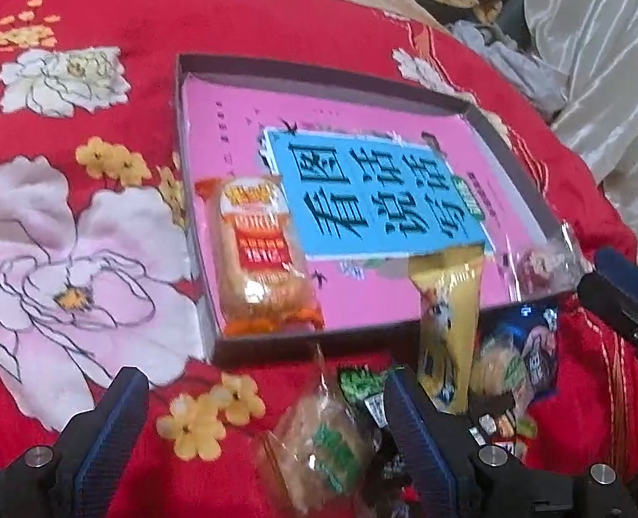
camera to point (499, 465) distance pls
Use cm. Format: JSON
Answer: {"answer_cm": 7.2}
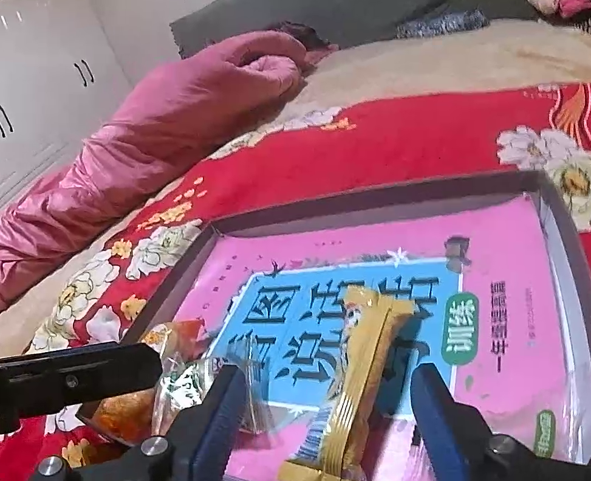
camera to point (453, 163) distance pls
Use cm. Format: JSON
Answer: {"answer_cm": 34.0}
